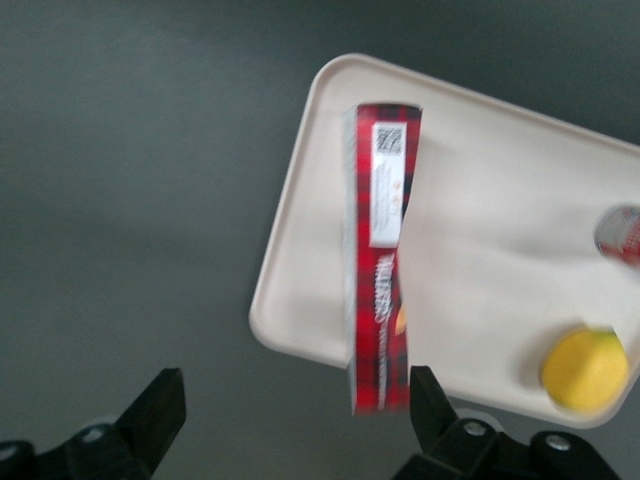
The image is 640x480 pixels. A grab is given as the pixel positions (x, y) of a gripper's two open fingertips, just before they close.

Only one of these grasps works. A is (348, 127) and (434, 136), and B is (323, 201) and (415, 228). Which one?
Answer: B

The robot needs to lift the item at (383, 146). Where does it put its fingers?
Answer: [[332, 253], [408, 254]]

